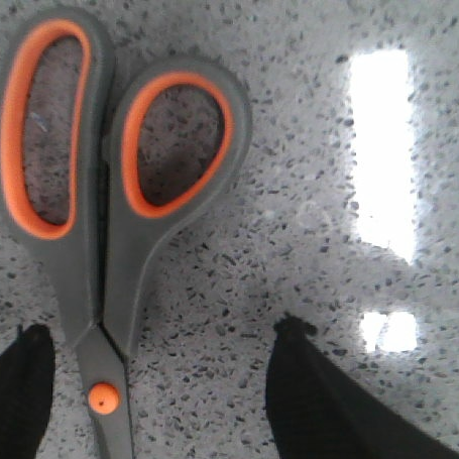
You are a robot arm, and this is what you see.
the scissors fingertip range: 1.9in
